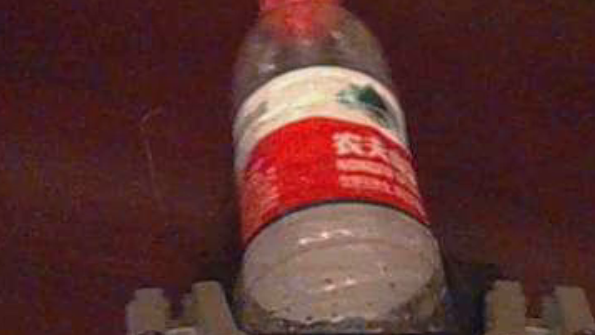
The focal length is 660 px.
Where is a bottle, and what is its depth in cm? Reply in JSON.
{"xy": [342, 259], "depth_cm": 16.3}
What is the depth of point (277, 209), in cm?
17.9
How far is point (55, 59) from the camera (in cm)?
28.3
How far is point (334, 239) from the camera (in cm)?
16.6
